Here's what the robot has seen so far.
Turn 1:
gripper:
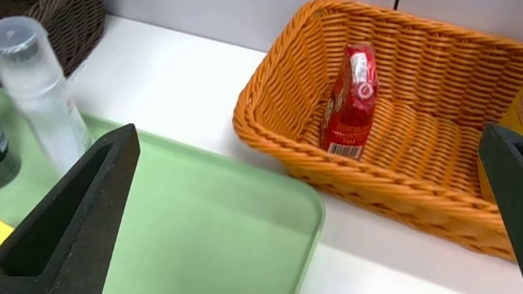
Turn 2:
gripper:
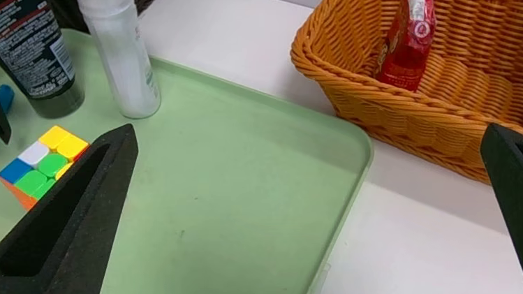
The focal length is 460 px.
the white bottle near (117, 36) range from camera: 0.35 meters
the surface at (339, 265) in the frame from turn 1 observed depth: 0.36 meters
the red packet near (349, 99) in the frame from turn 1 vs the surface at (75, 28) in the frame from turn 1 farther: the surface at (75, 28) in the frame from turn 1
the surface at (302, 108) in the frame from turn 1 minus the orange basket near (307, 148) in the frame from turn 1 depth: 0.12 meters
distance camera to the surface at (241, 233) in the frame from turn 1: 0.37 meters
